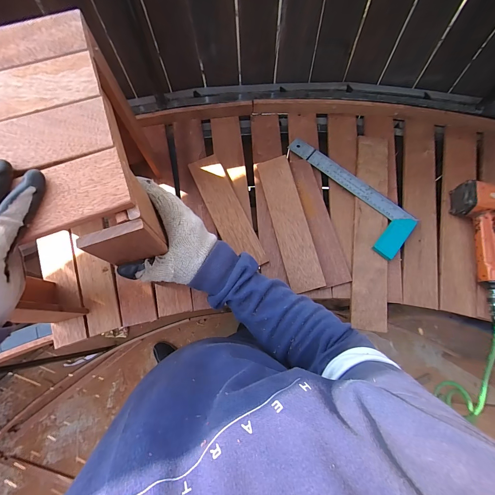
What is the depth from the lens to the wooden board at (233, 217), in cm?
55.0
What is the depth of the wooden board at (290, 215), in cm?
54.4
